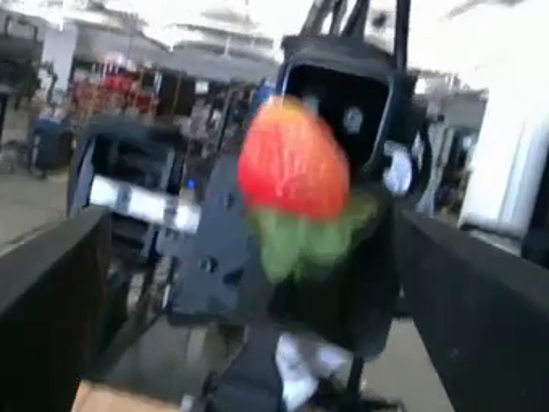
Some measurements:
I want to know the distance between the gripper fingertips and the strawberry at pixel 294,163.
My estimate: 0.020 metres.

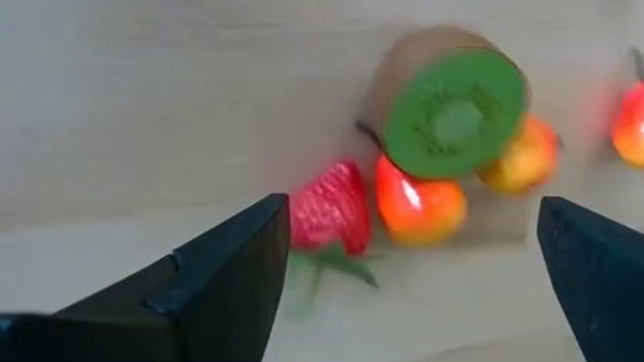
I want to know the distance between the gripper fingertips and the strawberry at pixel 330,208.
My estimate: 0.048 metres.

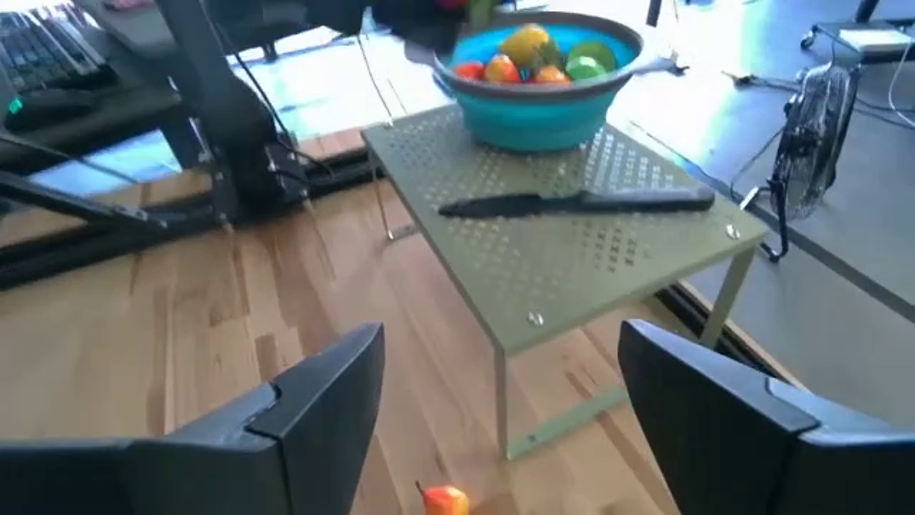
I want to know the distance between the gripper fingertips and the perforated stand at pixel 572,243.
My estimate: 0.247 metres.

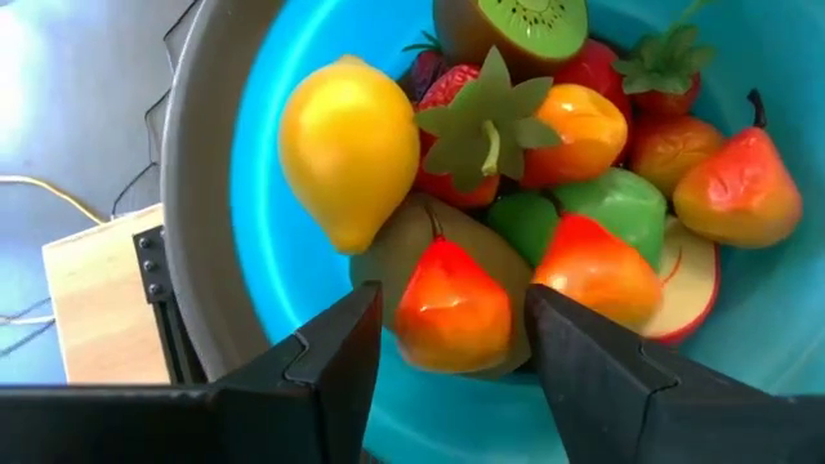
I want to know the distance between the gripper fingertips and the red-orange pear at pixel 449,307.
My estimate: 0.011 metres.

